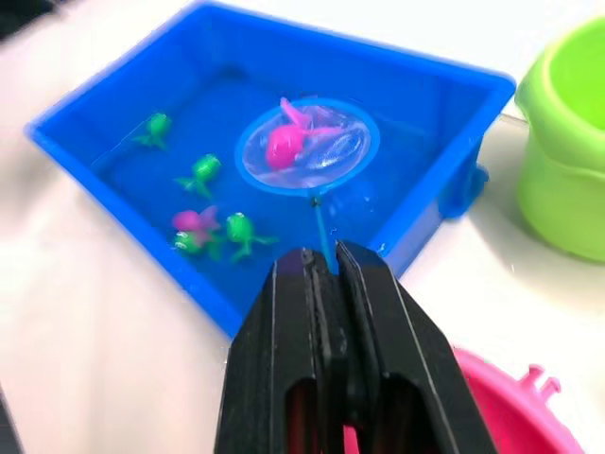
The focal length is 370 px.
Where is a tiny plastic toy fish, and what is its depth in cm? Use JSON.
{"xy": [206, 167], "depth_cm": 29.6}
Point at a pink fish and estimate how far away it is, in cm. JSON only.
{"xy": [286, 139], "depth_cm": 20.0}
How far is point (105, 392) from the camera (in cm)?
24.1
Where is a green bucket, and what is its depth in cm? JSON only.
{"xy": [565, 212], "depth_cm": 19.7}
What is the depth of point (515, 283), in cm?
21.3
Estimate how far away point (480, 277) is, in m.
0.220
